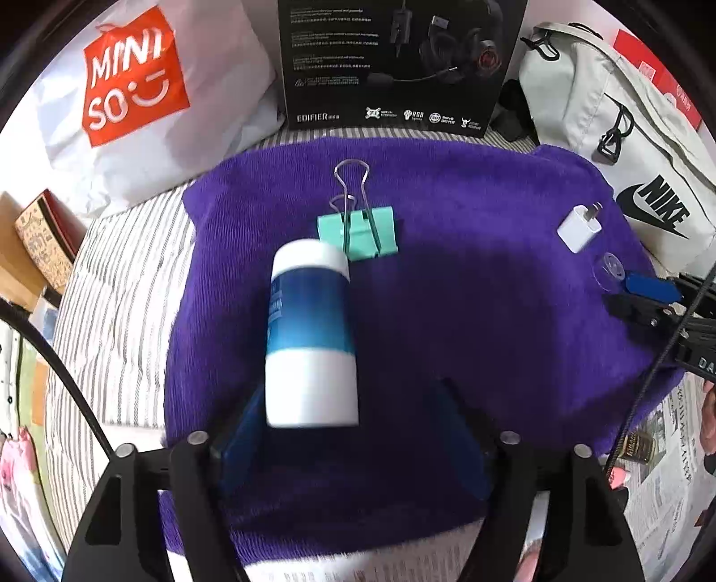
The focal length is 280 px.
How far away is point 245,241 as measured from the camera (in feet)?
0.442

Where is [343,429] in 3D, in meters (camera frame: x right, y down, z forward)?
(-0.005, 0.052, 0.114)

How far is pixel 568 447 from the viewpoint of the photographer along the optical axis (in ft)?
0.347

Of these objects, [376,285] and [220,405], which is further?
[376,285]

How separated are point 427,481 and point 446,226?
148 millimetres

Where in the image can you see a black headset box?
[394,67]

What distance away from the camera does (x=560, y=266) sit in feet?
0.521

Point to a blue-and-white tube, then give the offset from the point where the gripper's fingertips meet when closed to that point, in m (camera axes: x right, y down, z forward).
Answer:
(311, 331), offset (-0.015, -0.027, -0.033)

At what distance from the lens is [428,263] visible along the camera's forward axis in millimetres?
152

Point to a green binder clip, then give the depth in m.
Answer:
(358, 233), 0.143 m

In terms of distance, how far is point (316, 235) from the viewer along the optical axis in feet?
0.508

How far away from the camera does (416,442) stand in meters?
0.112

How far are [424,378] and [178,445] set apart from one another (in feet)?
0.349

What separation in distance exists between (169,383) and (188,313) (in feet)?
0.103

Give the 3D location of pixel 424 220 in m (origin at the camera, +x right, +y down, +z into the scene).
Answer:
(0.046, -0.059, 0.167)

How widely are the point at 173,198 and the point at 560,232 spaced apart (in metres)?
0.325

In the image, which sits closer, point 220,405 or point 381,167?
point 220,405

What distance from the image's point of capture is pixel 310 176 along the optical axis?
158mm

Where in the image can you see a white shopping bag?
[134, 90]

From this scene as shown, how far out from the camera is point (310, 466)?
4.02 inches

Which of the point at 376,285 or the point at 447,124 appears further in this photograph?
the point at 447,124
